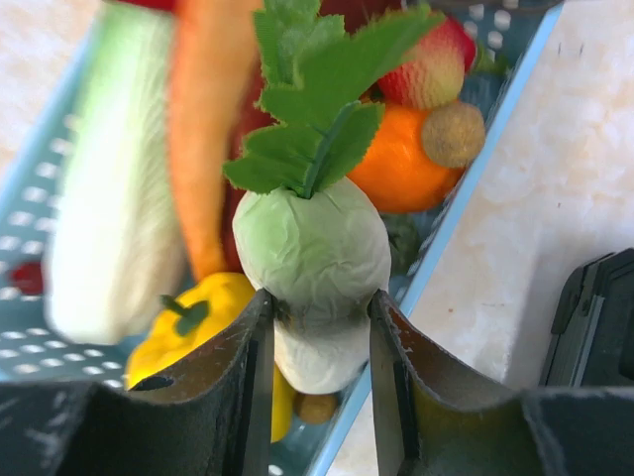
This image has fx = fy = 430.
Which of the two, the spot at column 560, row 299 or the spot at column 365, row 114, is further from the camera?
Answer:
spot at column 560, row 299
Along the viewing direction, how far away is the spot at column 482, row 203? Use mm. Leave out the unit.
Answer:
260
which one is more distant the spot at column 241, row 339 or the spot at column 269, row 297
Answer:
spot at column 269, row 297
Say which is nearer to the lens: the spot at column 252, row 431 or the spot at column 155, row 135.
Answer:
spot at column 252, row 431
